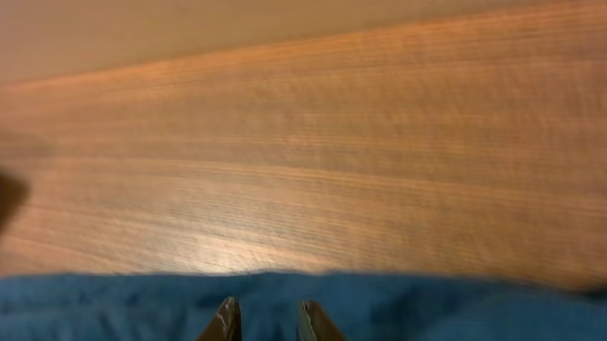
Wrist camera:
by how far is the blue cloth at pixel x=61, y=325 above or below the gripper axis in the wrist cam image
(Unit: mm) -> Down: 84 millimeters.
how far left or right do the fingers have to go to be in line with the blue cloth
(Unit: mm) -> Left: 126 millimeters.
How far should the end effector advance along its axis to be level with the blue cloth (mm)? -> 74 millimeters.
